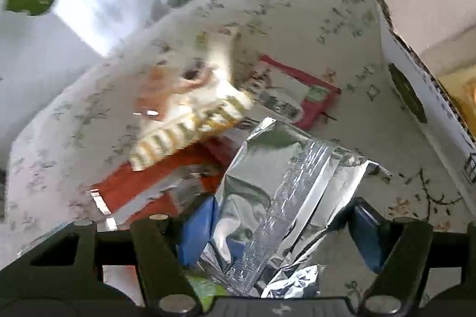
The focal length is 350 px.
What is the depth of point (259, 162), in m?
0.14
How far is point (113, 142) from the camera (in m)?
0.28
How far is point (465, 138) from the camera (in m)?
0.13
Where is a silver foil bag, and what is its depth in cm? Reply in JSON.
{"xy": [284, 189], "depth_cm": 13.0}
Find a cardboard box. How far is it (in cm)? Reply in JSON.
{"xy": [461, 1], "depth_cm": 17.8}
